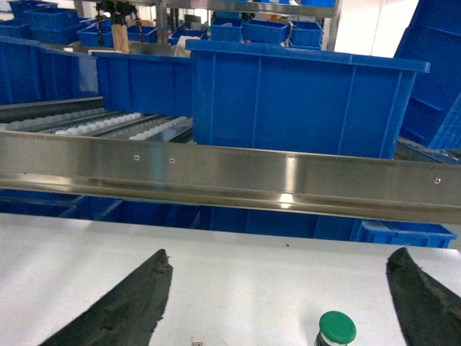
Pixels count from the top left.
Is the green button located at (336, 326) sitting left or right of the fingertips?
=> Right
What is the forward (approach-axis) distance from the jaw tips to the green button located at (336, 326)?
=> 5.1 inches
